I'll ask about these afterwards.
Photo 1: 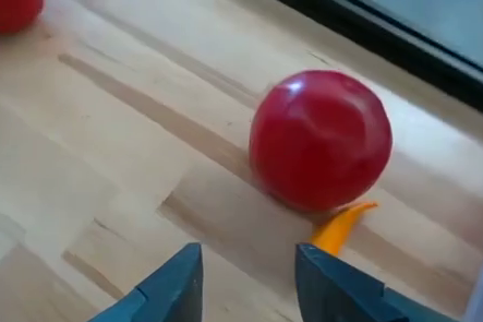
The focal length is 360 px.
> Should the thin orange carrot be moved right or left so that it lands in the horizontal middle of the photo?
left
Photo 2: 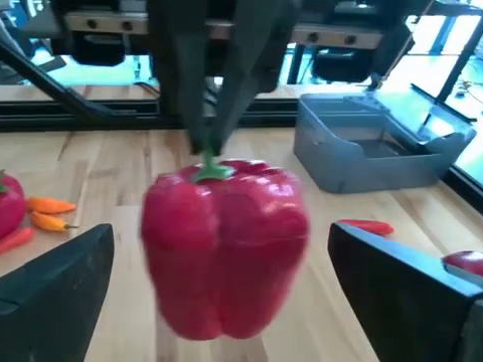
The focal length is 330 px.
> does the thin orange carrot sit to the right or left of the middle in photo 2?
left
